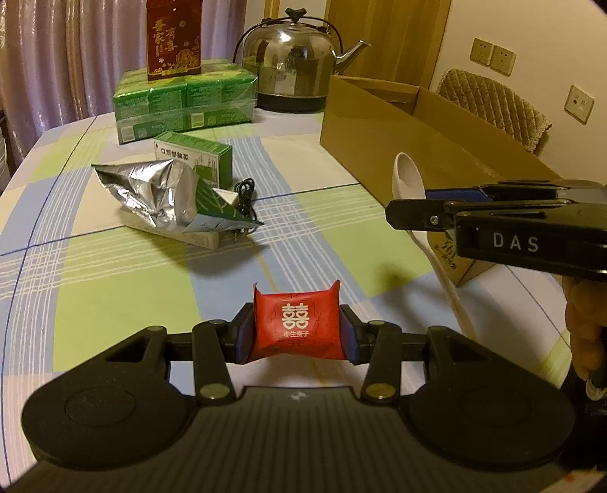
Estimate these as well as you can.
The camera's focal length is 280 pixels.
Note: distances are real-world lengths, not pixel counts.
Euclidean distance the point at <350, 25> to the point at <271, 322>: 82 cm
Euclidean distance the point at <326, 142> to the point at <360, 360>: 41 cm
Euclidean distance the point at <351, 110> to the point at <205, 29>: 123 cm
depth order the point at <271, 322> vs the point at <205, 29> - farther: the point at <205, 29>
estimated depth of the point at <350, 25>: 61 cm
